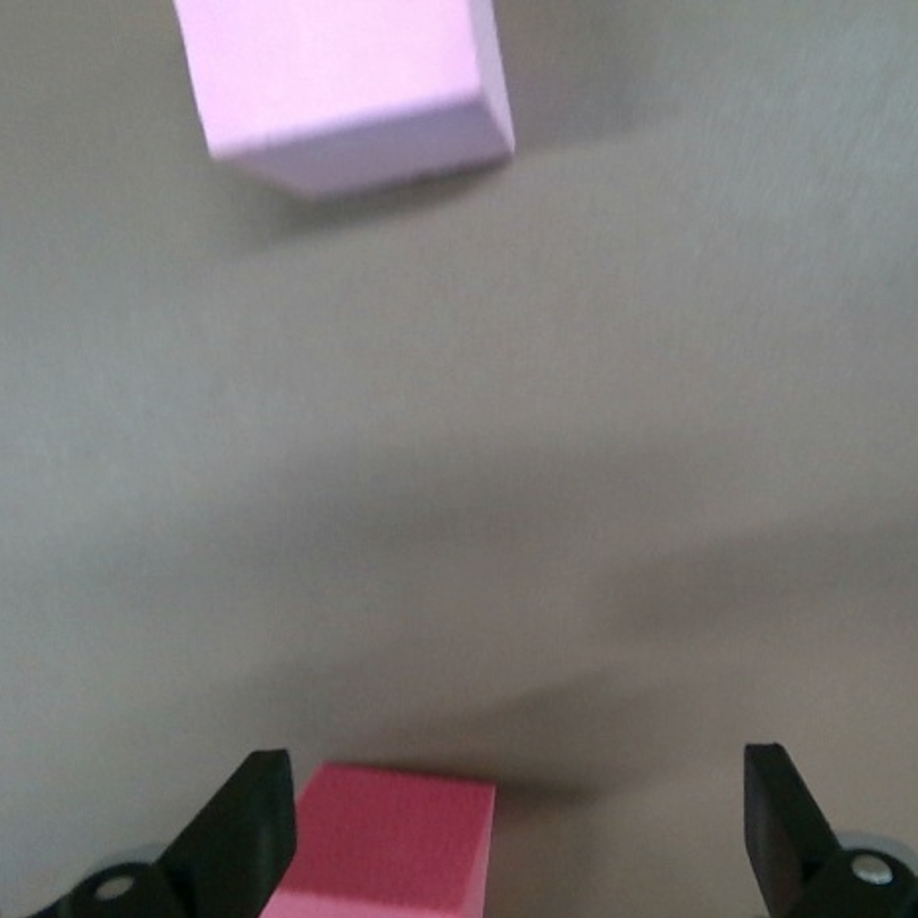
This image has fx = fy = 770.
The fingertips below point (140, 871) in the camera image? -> no
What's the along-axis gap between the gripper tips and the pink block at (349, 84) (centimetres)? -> about 1.4 centimetres
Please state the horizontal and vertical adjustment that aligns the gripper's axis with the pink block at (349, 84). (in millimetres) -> left 36 millimetres, up 142 millimetres
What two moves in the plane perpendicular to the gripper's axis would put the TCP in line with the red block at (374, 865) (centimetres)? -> left 4.4 centimetres, down 5.4 centimetres
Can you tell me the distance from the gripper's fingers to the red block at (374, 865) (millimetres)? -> about 82 millimetres
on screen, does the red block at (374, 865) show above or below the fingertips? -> below
